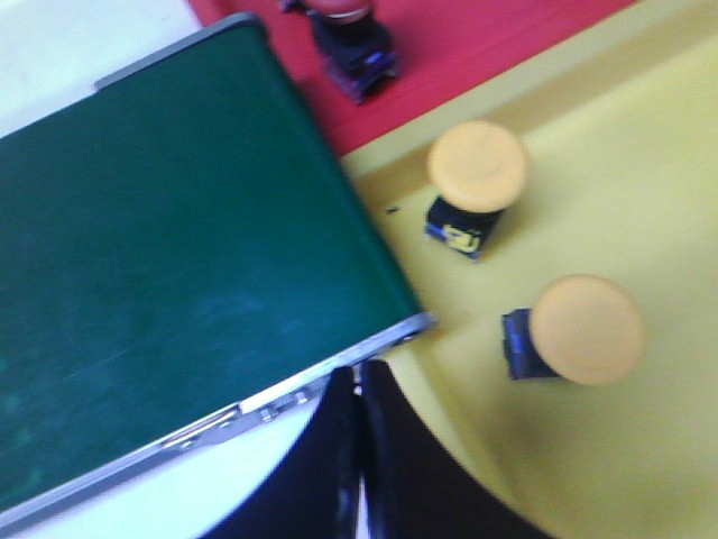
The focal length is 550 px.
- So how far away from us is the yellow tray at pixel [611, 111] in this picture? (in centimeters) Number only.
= 29.3
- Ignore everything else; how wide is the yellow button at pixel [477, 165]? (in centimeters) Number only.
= 3.7
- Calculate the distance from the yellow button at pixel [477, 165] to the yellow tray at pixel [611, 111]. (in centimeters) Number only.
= 12.8
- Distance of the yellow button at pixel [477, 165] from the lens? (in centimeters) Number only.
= 21.1
